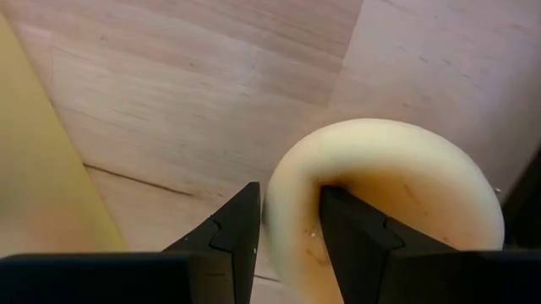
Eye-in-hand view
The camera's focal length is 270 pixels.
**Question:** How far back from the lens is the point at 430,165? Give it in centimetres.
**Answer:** 9.8 centimetres

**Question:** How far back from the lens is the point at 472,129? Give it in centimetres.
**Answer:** 10.2 centimetres

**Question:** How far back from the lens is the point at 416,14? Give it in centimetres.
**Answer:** 9.1 centimetres

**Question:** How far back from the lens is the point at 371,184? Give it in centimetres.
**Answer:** 10.5 centimetres

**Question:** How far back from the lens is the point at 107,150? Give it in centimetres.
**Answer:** 11.3 centimetres

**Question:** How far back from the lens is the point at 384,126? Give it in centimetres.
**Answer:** 9.9 centimetres

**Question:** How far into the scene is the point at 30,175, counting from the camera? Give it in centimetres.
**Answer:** 11.7 centimetres

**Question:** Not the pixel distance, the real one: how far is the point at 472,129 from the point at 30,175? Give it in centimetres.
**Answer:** 18.1 centimetres

